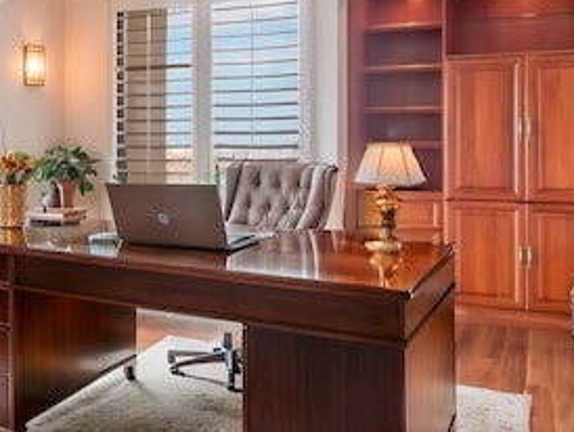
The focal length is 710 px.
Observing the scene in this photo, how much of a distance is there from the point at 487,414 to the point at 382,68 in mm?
2736

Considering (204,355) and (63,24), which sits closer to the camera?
(204,355)

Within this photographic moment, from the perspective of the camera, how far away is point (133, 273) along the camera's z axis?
7.49 feet

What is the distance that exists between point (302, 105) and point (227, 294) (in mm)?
3215

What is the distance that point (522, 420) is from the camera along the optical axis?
332cm

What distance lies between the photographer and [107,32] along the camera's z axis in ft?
18.2

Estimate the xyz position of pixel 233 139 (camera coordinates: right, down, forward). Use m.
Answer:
(-0.41, -0.58, 5.37)

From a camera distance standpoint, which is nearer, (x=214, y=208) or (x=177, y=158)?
(x=214, y=208)

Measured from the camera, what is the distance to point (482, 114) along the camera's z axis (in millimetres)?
5095

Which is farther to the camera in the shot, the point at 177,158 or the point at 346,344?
the point at 177,158

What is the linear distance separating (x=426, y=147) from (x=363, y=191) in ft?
1.95

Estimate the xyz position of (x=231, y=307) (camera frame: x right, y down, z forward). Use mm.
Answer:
(-171, 264, 2147)

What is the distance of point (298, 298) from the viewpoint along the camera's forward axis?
6.74 feet

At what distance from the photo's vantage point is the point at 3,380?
8.33ft

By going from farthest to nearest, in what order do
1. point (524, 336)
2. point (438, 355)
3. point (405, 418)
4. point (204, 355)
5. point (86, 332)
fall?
point (524, 336), point (204, 355), point (86, 332), point (438, 355), point (405, 418)

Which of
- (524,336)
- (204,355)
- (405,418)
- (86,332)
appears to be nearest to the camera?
(405,418)

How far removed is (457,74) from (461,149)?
1.71ft

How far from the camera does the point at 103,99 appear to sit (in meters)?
5.60

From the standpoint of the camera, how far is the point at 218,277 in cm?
212

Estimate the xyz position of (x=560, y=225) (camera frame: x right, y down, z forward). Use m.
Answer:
(1.73, 0.03, 5.05)

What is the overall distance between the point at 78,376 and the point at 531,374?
235 centimetres

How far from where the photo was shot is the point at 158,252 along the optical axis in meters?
2.38

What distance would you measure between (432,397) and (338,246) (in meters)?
0.57
